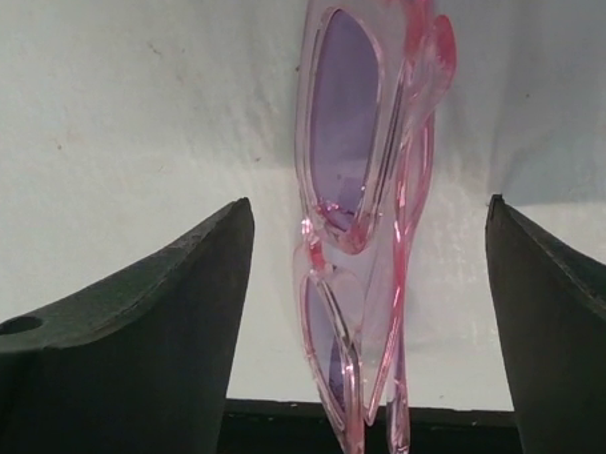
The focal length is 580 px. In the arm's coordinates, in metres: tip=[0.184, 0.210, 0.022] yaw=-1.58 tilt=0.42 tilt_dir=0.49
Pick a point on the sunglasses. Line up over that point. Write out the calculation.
Sunglasses: at (362, 127)
Going straight down, the gripper lands at: (376, 194)
Gap right in the picture ≈ -0.004 m
Gap up in the picture ≈ 0.021 m
Picture right, in the arm's axes = (cos(yaw), sin(yaw)) = (cos(-1.58), sin(-1.58)) = (-0.009, -1.000)
Picture up, in the arm's axes = (-sin(yaw), cos(yaw)) = (1.000, -0.009)
Move = gap right * picture right + gap up * picture up = -0.004 * (-0.009, -1.000) + 0.021 * (1.000, -0.009) = (0.021, 0.004) m
Goal = tip + move = (0.184, 0.210) + (0.021, 0.004) = (0.205, 0.214) m
Length of the move = sqrt(0.021^2 + 0.004^2) = 0.021 m
Lined up before the move (within 0.02 m)? 0.021 >= 0.02, so no
